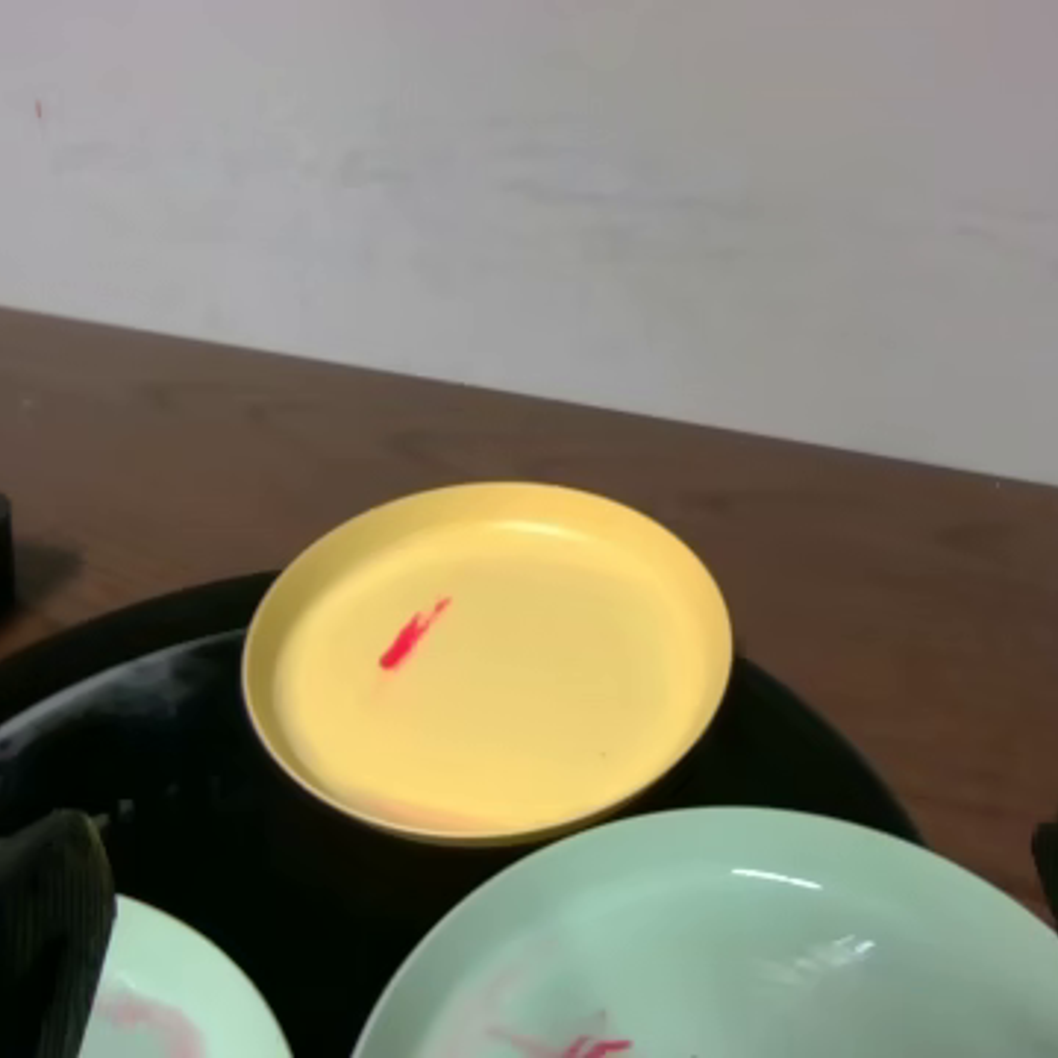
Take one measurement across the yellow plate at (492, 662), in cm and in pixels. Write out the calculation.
Real size ≈ 18.1 cm
Edges: (242, 664), (730, 664)
Size in the image = 730 - 242 = 488 px
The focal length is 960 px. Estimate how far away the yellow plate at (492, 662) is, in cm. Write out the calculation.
Depth = focal length · real size / size in the image = 960 · 18.1 / 488 = 35.6 cm
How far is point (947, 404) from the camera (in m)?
0.56
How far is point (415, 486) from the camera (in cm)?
54.3
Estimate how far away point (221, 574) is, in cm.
45.7
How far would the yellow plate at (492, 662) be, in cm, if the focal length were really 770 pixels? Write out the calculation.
Depth = focal length · real size / size in the image = 770 · 18.1 / 488 = 28.6 cm
